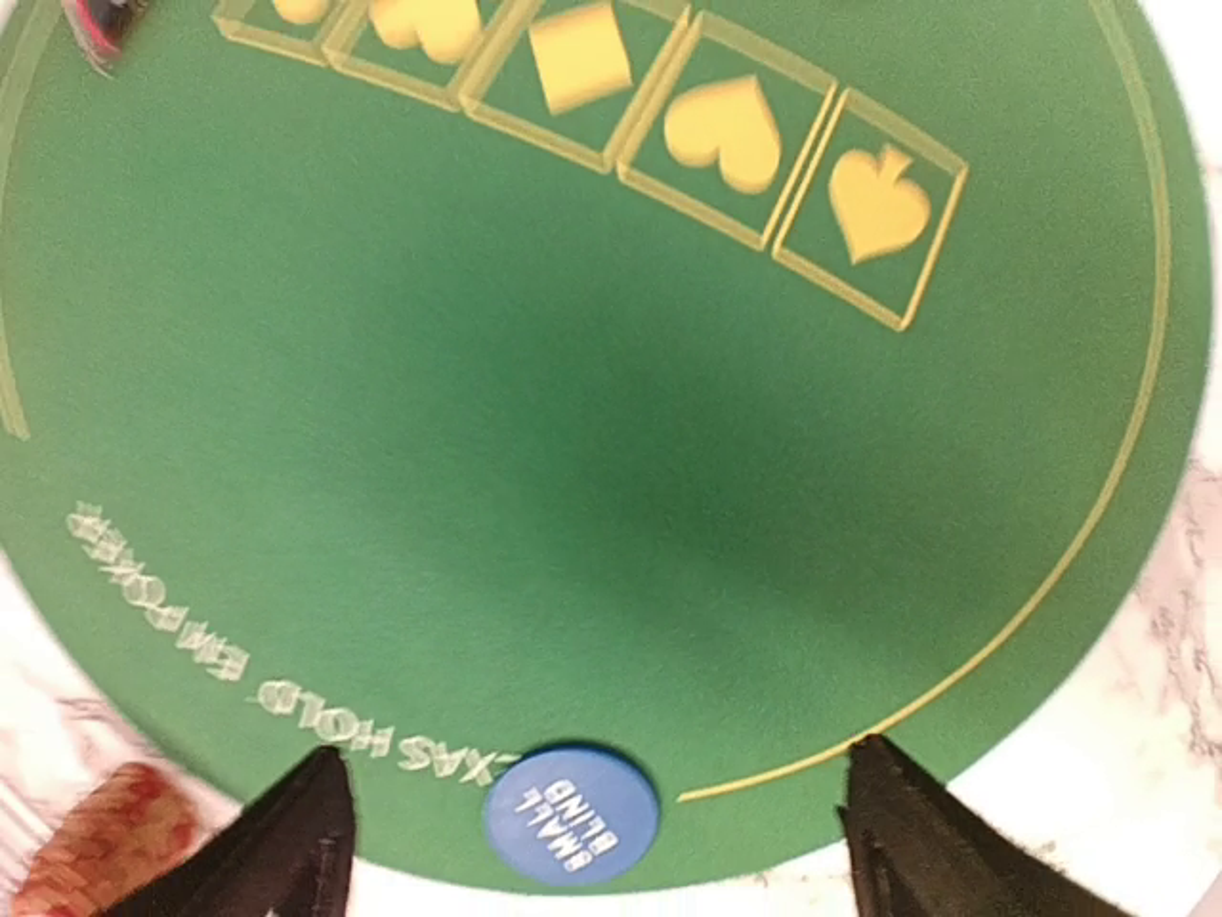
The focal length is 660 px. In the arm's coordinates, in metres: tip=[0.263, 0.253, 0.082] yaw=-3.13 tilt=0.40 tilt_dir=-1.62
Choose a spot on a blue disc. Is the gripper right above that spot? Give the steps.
Blue disc: at (569, 826)
Going straight down, the gripper lands at: (591, 638)
Offset right in the picture: about -0.007 m
Offset up in the picture: about -0.057 m
Picture right, in the arm's axes = (cos(yaw), sin(yaw)) = (cos(-3.13), sin(-3.13)) = (-1.000, -0.012)
Picture up, in the arm's axes = (-sin(yaw), cos(yaw)) = (0.012, -1.000)
Move = offset right * picture right + offset up * picture up = -0.007 * (-1.000, -0.012) + (-0.057) * (0.012, -1.000) = (0.006, 0.057) m
Target = tip + move = (0.263, 0.253) + (0.006, 0.057) = (0.269, 0.310) m
Distance to move = sqrt(0.006^2 + 0.057^2) = 0.057 m
Lined up (within 0.02 m)? 0.057 >= 0.02, so no
